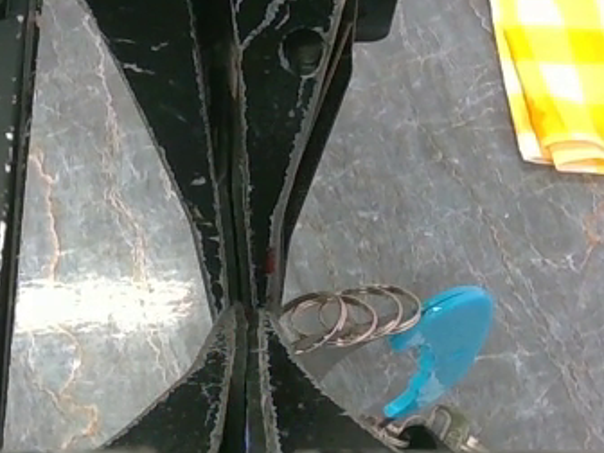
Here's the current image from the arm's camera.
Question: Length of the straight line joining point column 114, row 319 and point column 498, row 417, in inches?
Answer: About 7.5 in apart.

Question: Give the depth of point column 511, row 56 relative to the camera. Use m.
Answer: The camera is 0.407 m from point column 511, row 56.

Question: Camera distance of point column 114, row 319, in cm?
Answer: The depth is 33.5 cm.

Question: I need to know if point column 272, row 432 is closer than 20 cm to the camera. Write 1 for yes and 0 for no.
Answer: 1

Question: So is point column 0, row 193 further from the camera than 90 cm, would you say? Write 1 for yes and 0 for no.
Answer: 0

